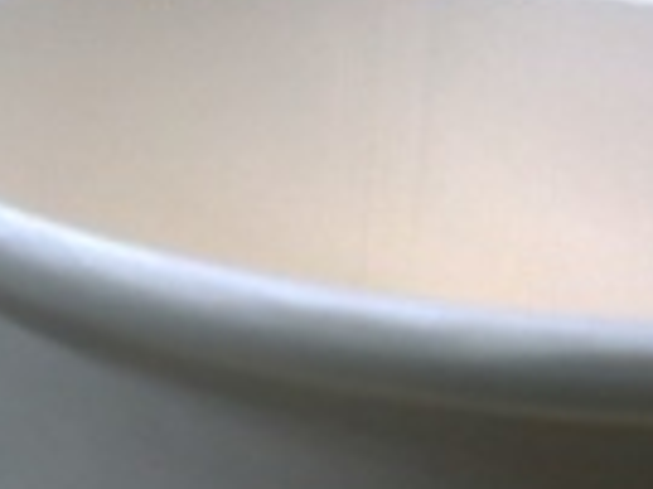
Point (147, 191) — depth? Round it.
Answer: 4 in
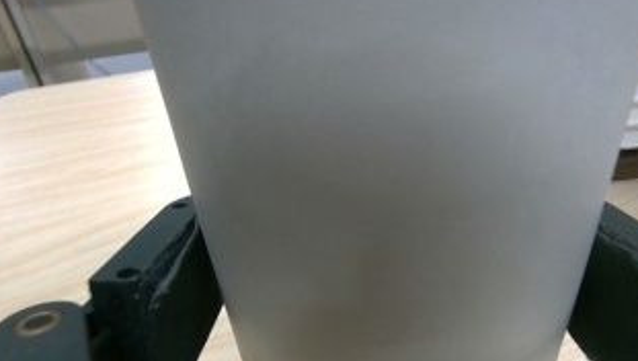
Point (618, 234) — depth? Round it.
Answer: 3 in
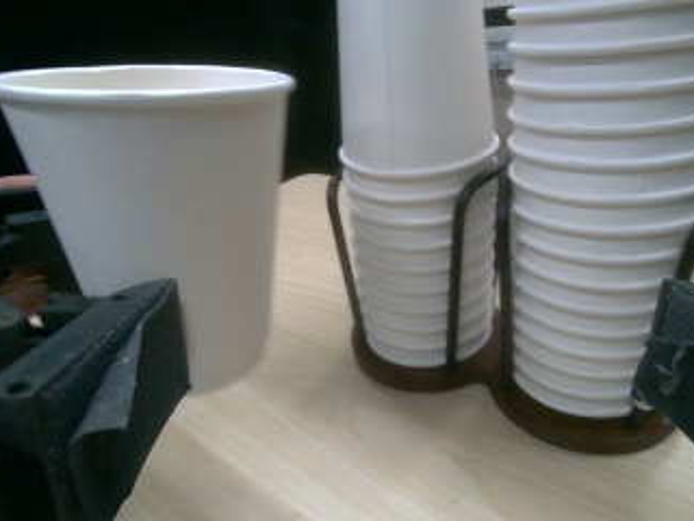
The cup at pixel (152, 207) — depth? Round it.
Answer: 5 in
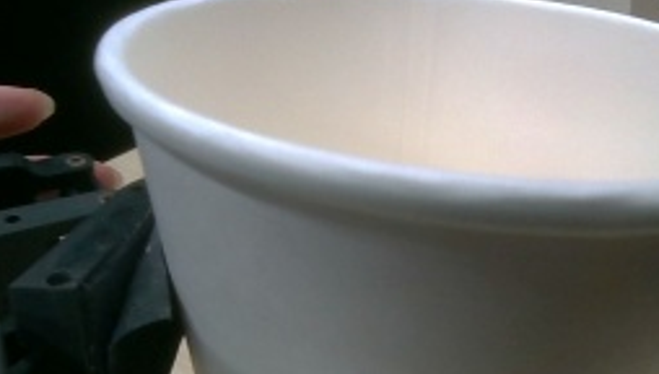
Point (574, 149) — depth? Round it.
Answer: 4 in
